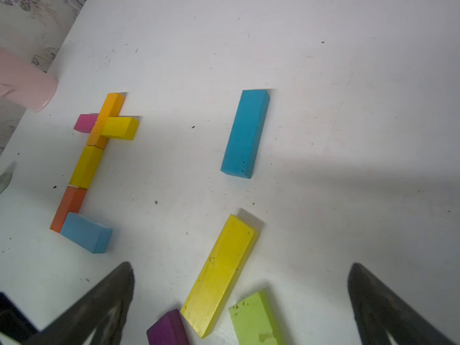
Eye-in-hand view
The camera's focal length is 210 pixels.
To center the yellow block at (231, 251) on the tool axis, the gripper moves 0.5 cm to the left and 6.7 cm down.
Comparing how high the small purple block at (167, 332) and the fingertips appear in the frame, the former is lower.
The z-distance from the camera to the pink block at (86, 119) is 38.2 cm.
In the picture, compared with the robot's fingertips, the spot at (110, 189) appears higher.
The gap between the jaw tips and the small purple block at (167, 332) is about 14.7 cm.
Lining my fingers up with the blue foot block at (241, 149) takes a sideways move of 0.5 cm to the right.
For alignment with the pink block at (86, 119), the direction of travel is left.
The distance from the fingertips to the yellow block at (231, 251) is 9.6 cm.
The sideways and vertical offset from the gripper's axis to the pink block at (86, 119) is 26.8 cm to the left and 3.4 cm down.
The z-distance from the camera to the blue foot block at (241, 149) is 21.6 cm.
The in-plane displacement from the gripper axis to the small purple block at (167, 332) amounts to 6.1 cm to the left and 12.8 cm down.
